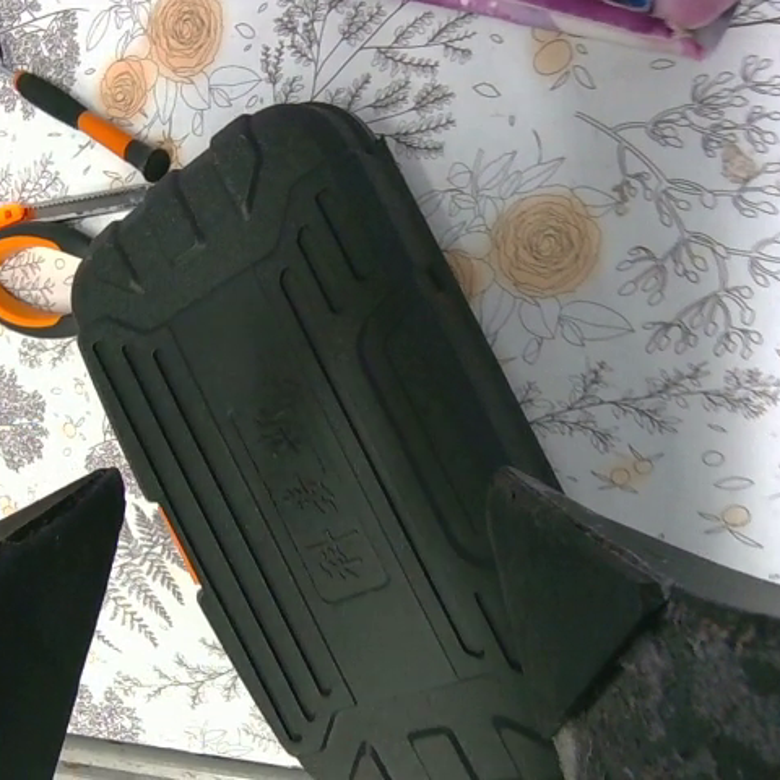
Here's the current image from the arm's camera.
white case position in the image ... Not in view
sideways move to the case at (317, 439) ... 0.4 cm to the right
